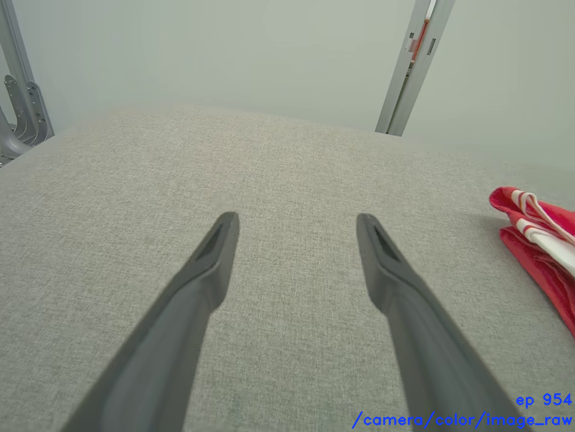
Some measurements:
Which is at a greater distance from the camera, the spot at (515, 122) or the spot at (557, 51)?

The spot at (515, 122).

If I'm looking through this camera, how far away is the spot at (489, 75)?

About 673 millimeters.

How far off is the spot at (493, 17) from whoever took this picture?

About 601 millimeters.

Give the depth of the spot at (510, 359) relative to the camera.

About 197 millimeters.

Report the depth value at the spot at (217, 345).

About 182 millimeters.

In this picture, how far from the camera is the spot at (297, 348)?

About 187 millimeters.

